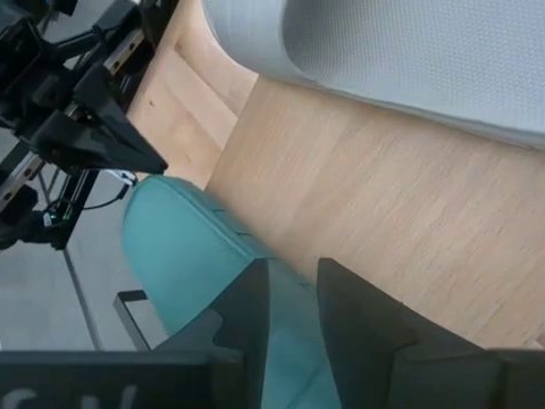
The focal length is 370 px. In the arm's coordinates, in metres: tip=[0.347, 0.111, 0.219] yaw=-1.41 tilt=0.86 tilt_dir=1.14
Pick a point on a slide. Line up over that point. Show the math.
Slide: at (174, 250)
Going straight down, the gripper lands at: (409, 257)
Error right in the picture ~ -0.138 m
Error up in the picture ~ 0.001 m
Picture right, in the arm's axes = (cos(yaw), sin(yaw)) = (cos(-1.41), sin(-1.41)) = (0.160, -0.987)
Picture up, in the arm's axes = (-sin(yaw), cos(yaw)) = (0.987, 0.160)
Move = error right * picture right + error up * picture up = -0.138 * (0.160, -0.987) + 0.001 * (0.987, 0.160) = (-0.021, 0.136) m
Target = tip + move = (0.347, 0.111) + (-0.021, 0.136) = (0.326, 0.247) m
Distance to move = sqrt((-0.021)**2 + 0.136**2) = 0.138 m
Lined up to begin with (within 0.02 m)? 0.138 >= 0.02, so no
